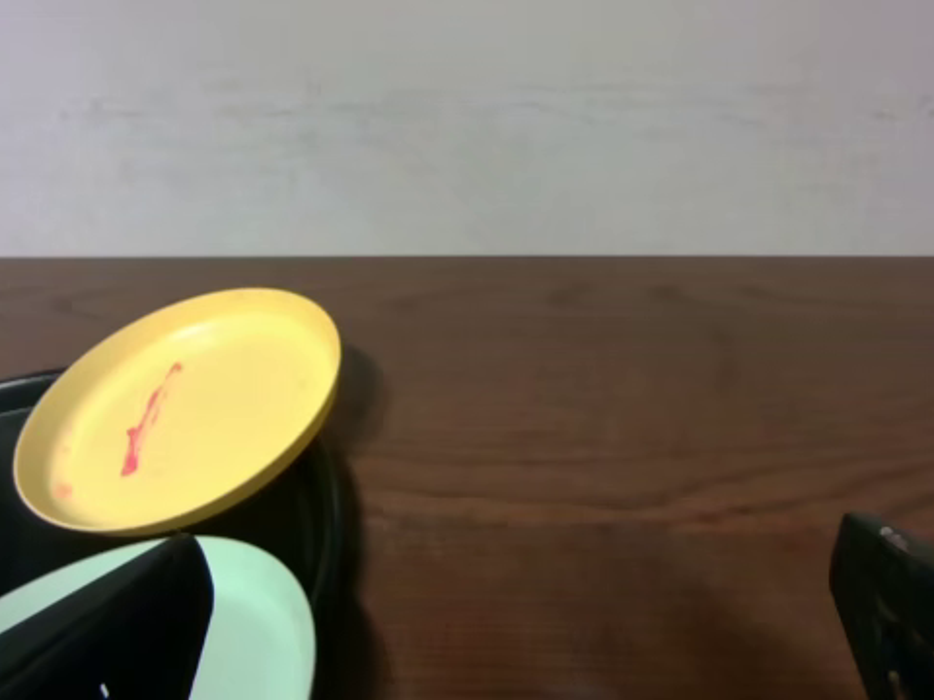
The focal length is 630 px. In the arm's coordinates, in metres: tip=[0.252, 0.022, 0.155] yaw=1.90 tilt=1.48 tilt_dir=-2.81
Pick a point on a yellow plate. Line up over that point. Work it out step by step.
Yellow plate: pixel (178, 407)
Where the gripper would land: below the image
Offset right in the image ≈ -0.197 m
Offset up in the image ≈ 0.242 m
Image right, in the arm's axes = (cos(yaw), sin(yaw)) = (cos(1.90), sin(1.90)) = (-0.323, 0.946)
Image up, in the arm's axes = (-sin(yaw), cos(yaw)) = (-0.946, -0.323)
Move = offset right × image right + offset up × image up = -0.197 × (-0.323, 0.946) + 0.242 × (-0.946, -0.323) = (-0.165, -0.265) m
New position = tip + move = (0.252, 0.022) + (-0.165, -0.265) = (0.087, -0.243) m
Distance to move = √((-0.165)² + (-0.265)²) = 0.312 m
Already lined up (within 0.02 m)? 0.312 ≥ 0.02, so no
